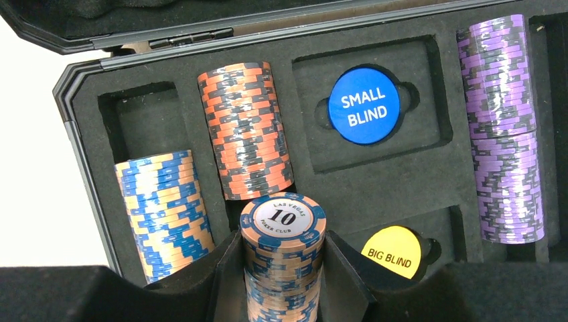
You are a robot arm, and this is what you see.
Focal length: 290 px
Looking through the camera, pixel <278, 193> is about 14 cm away.
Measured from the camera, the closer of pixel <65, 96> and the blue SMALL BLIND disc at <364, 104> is pixel <65, 96>.
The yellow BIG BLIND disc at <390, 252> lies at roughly 20 cm from the camera.
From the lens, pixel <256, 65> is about 15 cm away.
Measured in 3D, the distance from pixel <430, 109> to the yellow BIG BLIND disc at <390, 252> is 10 cm.
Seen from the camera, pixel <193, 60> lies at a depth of 15 cm.
